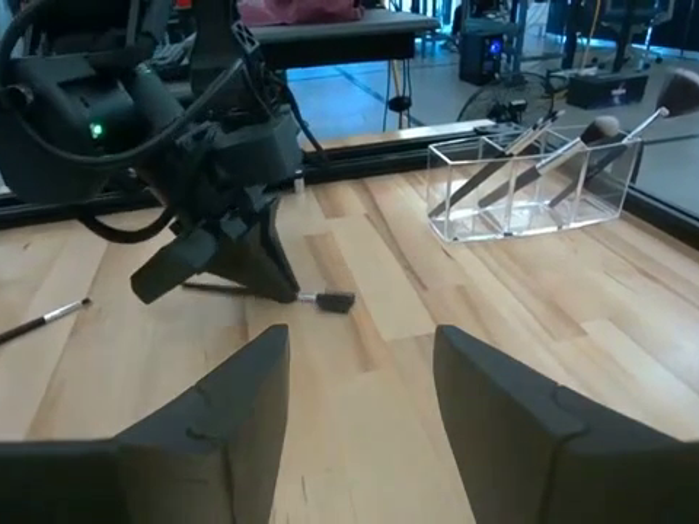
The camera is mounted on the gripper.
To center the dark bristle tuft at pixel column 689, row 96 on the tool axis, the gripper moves 0.287 m right and 0.050 m up.
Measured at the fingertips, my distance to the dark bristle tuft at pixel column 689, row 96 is 0.421 m.
